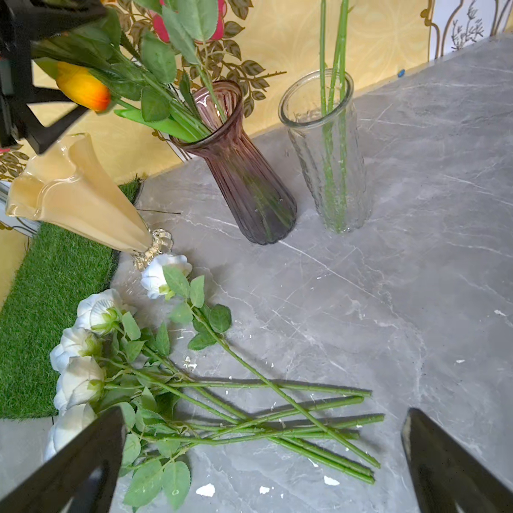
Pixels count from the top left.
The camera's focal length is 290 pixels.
Given the small yellow tulip and the cream-amber vase, return the one farther from the camera.
The cream-amber vase is the farther one.
Find the true width of the small yellow tulip.
Looks like 1.1 inches.
need distance the small yellow tulip seen at (83, 90) to the cream-amber vase seen at (74, 196)
Roughly 7.1 inches.
